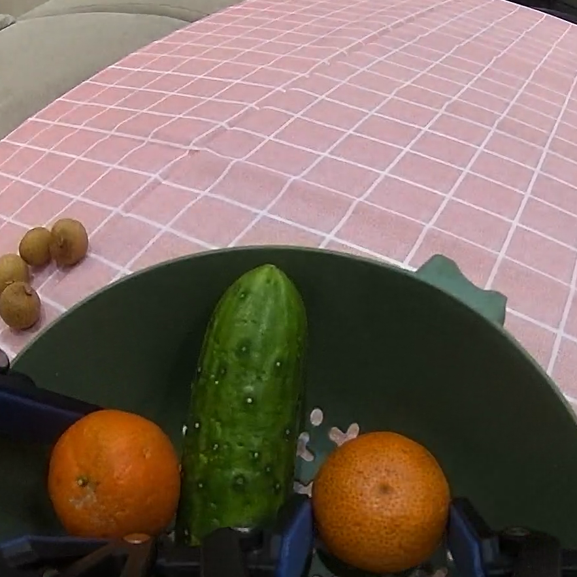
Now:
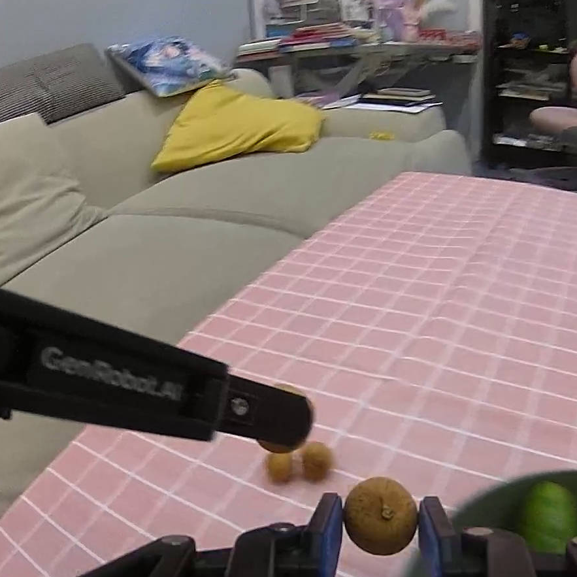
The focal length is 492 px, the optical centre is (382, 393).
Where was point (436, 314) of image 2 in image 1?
[295, 86]
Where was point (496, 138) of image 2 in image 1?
out of view
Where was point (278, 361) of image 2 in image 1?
[93, 138]
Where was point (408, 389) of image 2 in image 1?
[215, 161]
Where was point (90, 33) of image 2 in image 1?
out of view
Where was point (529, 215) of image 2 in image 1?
[465, 15]
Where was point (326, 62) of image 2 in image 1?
out of view
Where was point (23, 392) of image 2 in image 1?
on the gripper
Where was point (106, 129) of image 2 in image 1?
out of view
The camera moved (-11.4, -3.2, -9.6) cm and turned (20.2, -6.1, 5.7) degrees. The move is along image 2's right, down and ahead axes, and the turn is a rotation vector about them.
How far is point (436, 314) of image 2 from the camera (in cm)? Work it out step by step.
Match in image 1: (295, 86)
Lens distortion: too large to triangulate
Depth: about 54.2 cm
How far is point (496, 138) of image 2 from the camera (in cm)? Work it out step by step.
Match in image 1: out of view, so can't triangulate
Depth: about 246.5 cm
